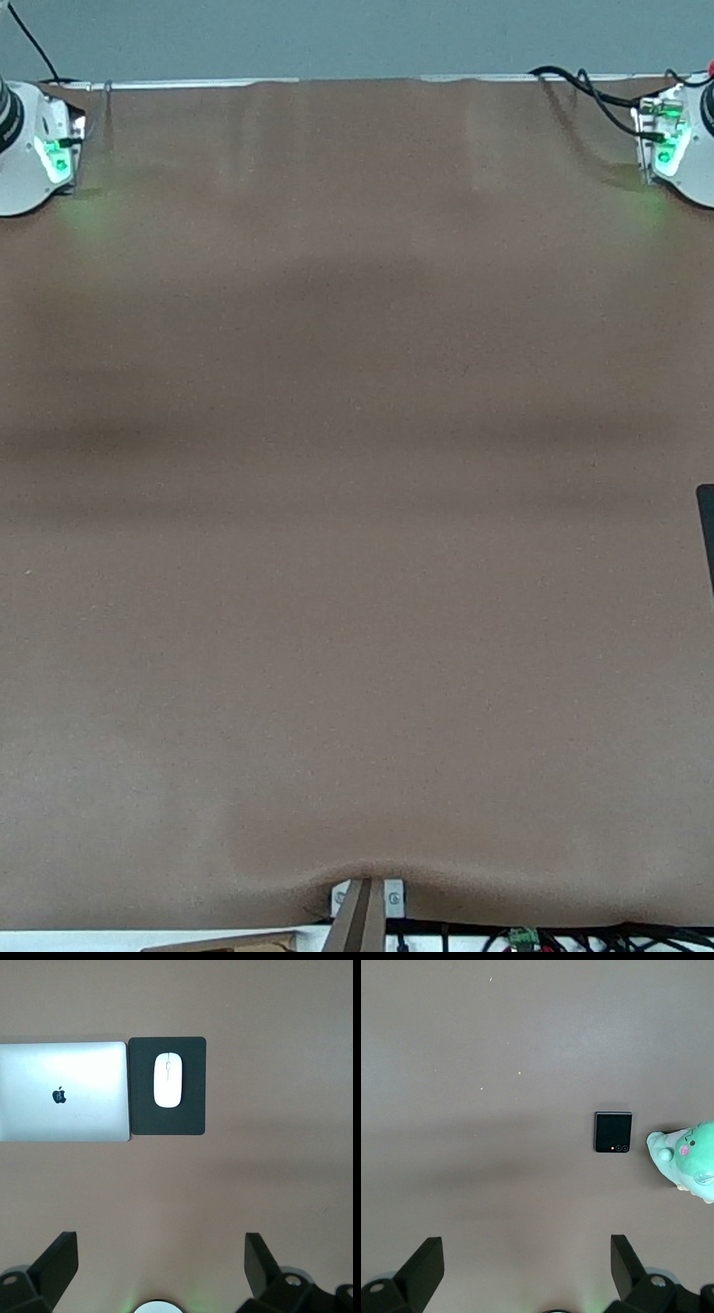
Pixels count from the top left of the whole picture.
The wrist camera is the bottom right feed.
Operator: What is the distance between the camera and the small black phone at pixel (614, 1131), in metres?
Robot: 0.572 m
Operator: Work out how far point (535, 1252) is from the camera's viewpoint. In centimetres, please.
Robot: 64.8 cm
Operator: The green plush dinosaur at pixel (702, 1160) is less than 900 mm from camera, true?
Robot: yes
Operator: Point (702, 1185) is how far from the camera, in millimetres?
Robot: 428 mm
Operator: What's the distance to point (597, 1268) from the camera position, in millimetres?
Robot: 650 mm
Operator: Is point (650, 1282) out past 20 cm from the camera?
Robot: no
